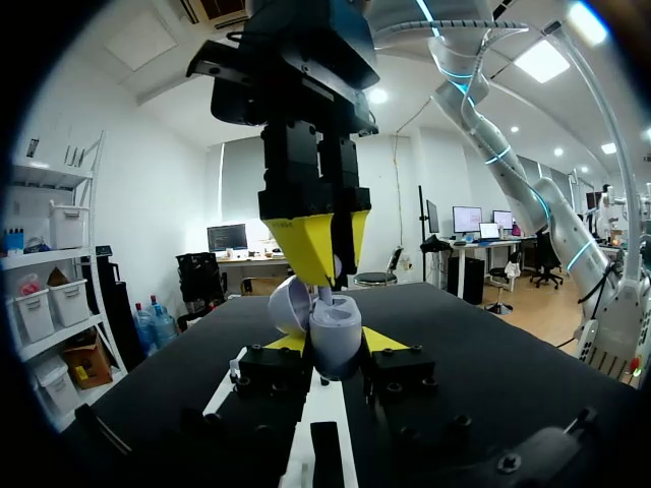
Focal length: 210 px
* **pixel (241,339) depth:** 36.4 cm
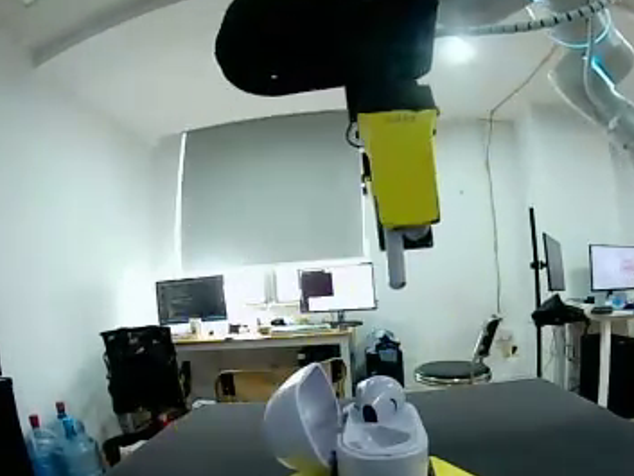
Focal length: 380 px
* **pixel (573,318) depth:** 178.6 cm
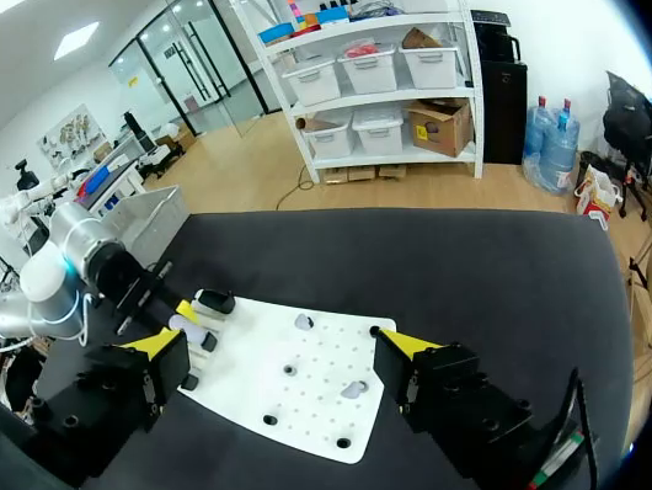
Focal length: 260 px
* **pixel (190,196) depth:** 232.9 cm
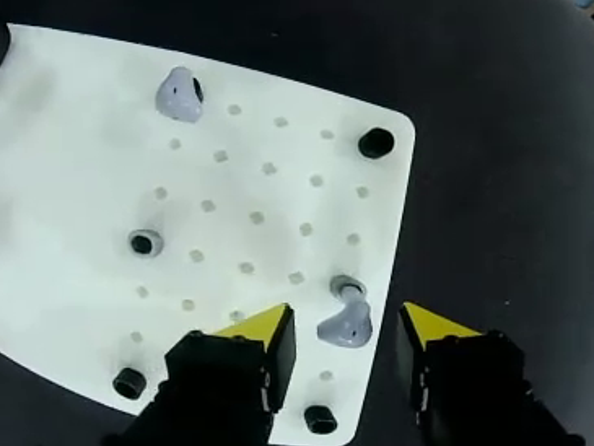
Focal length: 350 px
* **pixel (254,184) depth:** 13.4 cm
